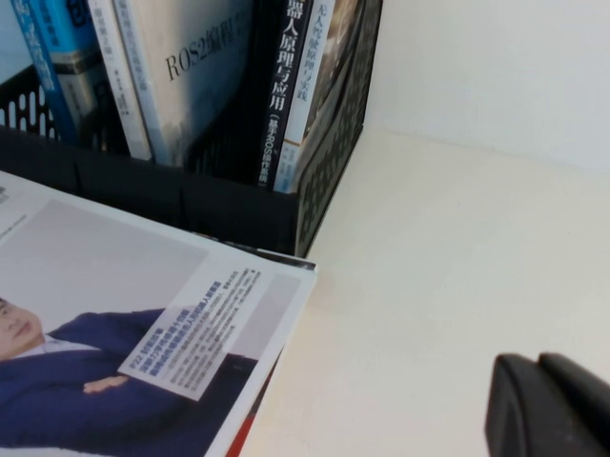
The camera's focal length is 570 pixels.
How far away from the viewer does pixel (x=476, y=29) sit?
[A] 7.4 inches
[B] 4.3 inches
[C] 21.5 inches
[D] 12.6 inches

C

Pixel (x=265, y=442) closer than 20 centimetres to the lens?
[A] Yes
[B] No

B

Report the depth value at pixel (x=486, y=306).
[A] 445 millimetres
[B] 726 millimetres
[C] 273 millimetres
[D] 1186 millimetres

A

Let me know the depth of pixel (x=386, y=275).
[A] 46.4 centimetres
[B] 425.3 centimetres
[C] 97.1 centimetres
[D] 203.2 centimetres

A

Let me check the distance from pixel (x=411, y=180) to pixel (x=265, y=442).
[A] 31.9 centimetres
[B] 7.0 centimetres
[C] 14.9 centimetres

A

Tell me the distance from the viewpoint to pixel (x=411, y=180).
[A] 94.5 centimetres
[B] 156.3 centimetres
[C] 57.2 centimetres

C

